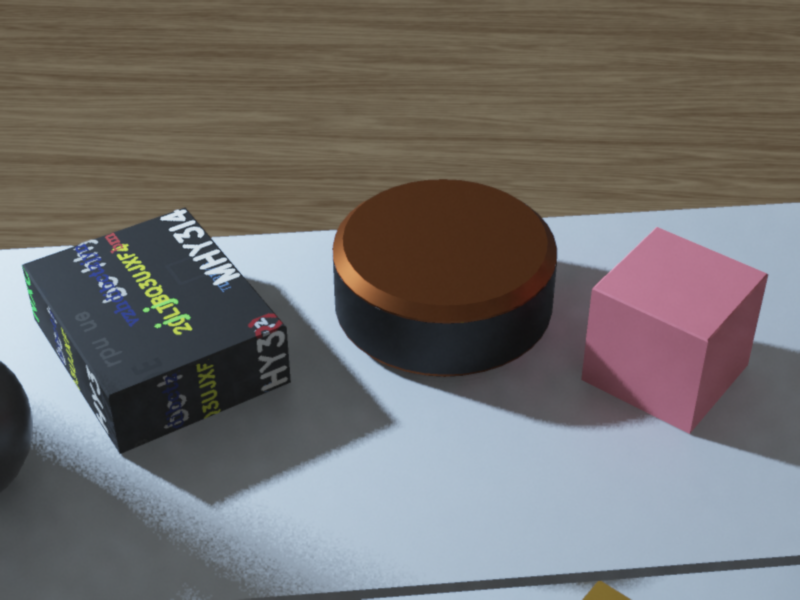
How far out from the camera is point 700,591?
0.71m

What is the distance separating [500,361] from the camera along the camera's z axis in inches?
19.54

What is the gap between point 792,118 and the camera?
2772 mm

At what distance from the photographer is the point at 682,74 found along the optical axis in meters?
2.90

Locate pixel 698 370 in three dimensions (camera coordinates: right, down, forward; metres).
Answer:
(0.101, 0.024, 0.458)

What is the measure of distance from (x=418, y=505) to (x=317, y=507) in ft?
0.11

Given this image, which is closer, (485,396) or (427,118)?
(485,396)

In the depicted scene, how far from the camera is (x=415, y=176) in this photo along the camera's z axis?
2.62 m

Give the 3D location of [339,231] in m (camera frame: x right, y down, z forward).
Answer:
(-0.023, -0.026, 0.513)

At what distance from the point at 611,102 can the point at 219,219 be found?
87.8 centimetres

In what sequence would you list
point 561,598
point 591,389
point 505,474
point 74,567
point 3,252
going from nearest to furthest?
point 74,567 → point 505,474 → point 591,389 → point 3,252 → point 561,598

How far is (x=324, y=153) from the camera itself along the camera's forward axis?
2679 mm

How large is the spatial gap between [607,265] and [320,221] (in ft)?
6.49

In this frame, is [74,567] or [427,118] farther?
[427,118]

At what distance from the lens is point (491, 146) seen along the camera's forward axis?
2.70m

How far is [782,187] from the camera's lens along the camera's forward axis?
8.492ft

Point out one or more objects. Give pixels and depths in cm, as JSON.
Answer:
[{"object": "can", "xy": [444, 277], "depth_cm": 48.9}]

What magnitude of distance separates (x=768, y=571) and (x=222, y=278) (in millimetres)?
374
